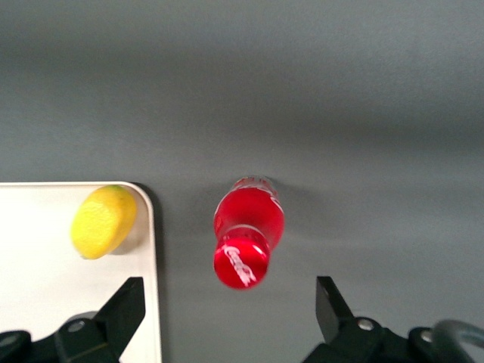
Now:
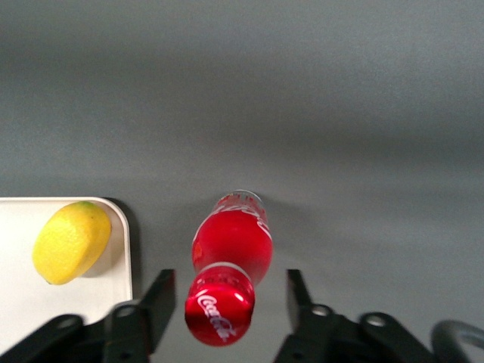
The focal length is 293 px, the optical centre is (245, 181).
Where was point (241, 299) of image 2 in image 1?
[260, 252]
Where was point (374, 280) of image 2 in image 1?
[378, 257]
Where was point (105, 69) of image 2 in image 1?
[130, 64]
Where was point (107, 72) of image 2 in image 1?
[132, 67]
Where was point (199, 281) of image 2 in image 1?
[224, 237]
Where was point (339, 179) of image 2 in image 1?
[345, 164]
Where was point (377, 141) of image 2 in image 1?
[381, 128]
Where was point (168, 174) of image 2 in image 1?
[187, 160]
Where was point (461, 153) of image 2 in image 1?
[462, 139]
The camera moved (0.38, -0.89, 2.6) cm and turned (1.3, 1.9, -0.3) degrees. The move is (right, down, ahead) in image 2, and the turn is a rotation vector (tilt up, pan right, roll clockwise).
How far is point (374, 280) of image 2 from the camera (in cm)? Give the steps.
Match in image 1: (378, 257)
Lens distortion: small
Corrected for the turn = (378, 257) rotated by (-1.3, -1.9, 0.3) degrees = (367, 264)
Shift in y = 264 - 280 = -16 px
Pixels from centre = 264 - 181 = 83 px
Depth = (focal length * move down - pixels from centre * move ahead) / shift = (293 * (-0.89) - 83 * 2.6) / (-16) = (-260.77 - 215.8) / (-16) = -476.57 / (-16) = 29.8 cm
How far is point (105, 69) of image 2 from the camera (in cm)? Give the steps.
Match in image 1: (130, 64)
Lens distortion: small
Corrected for the turn = (130, 64) rotated by (-1.3, -1.9, 0.3) degrees = (120, 69)
Shift in x = 120 - 105 = 15 px
Pixels from centre = 120 - 245 = -125 px
Depth = (focal length * move right - pixels from centre * move ahead) / shift = (293 * 0.38 - (-125) * 2.6) / 15 = (111.34 - (-325)) / 15 = 436.34 / 15 = 29.1 cm
